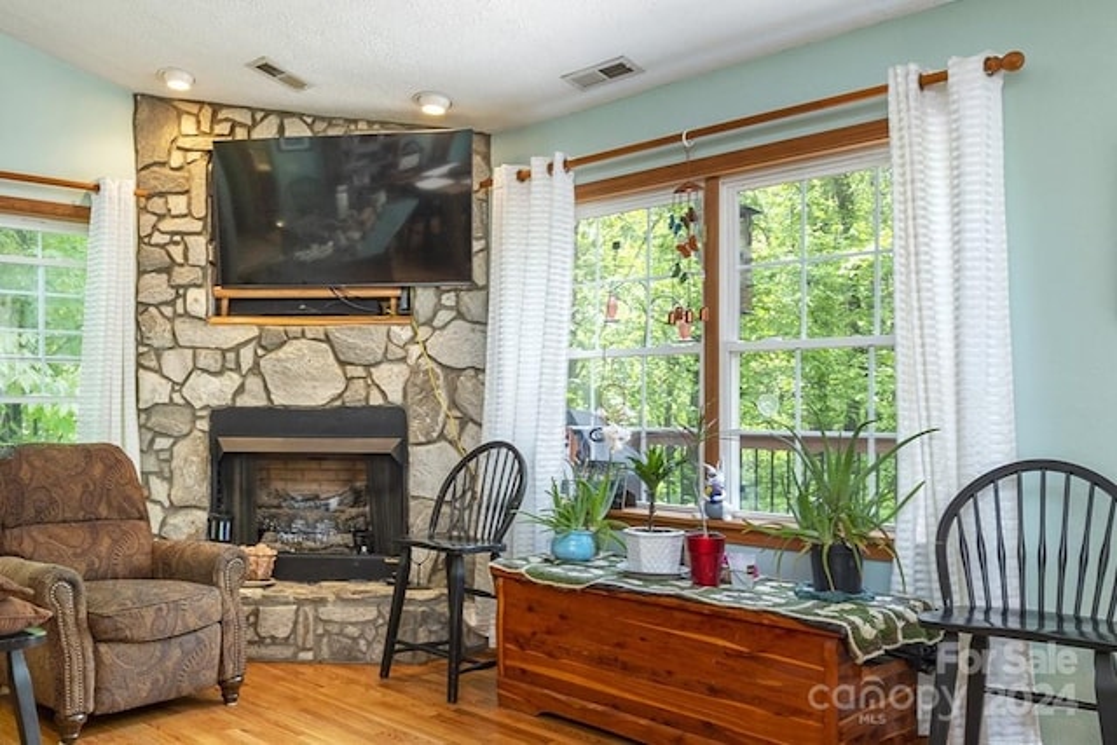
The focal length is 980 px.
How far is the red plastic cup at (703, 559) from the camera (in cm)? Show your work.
Endpoints: (705, 532), (705, 586)
Physical size ~ 18.3 cm
Apparent size = 586 - 532 = 54 px
Distance = focal length * physical size / apparent size = 980 * 18.3 / 54 = 332.1 cm
